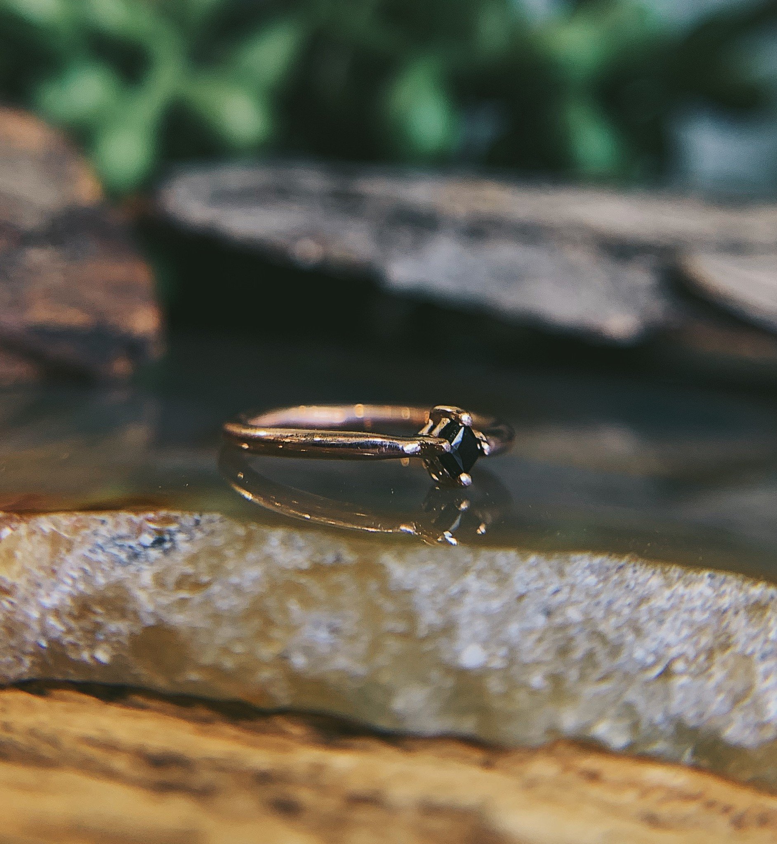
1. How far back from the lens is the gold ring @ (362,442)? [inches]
2.9 inches
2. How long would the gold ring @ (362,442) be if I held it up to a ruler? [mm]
20 millimeters
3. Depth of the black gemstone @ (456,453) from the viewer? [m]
0.074 meters
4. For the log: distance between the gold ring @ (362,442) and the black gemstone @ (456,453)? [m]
0.007 meters
